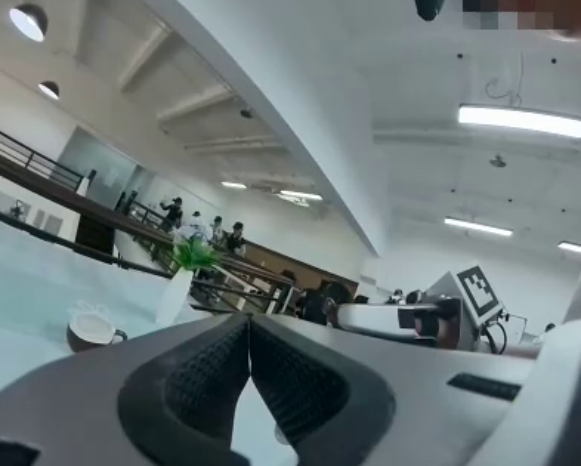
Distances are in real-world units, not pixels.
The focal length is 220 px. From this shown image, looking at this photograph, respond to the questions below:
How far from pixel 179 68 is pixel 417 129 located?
14.507 feet

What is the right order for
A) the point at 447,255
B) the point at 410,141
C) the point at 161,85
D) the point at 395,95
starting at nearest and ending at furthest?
the point at 395,95
the point at 410,141
the point at 161,85
the point at 447,255

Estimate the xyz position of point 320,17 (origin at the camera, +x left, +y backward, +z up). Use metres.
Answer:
(-0.412, -1.725, 2.202)

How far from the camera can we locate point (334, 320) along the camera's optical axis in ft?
0.73

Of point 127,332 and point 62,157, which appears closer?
point 127,332

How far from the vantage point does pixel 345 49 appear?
2.18m

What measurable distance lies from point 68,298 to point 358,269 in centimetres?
560.6

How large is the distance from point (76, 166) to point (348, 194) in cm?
701.1

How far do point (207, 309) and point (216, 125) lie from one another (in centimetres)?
468.7

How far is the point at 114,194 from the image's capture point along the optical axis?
5.43 meters

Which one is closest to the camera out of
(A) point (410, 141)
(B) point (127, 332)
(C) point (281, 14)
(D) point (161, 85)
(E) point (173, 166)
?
(B) point (127, 332)

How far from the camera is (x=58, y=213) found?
12.828ft

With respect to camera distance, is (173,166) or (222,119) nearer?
(222,119)

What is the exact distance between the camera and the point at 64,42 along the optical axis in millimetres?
2321

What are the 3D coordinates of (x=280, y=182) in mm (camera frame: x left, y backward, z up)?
(262, -5945, 1357)

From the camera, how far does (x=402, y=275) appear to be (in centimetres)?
505.3

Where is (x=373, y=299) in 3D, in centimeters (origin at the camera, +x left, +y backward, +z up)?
(-195.8, -523.3, -157.2)

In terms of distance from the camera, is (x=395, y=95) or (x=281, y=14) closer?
(x=281, y=14)

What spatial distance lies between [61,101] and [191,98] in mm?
3574

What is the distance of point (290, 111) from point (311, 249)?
4.61m

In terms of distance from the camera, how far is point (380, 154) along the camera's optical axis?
3778 millimetres

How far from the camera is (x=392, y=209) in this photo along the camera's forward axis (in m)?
5.35

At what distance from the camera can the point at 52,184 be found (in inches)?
25.33
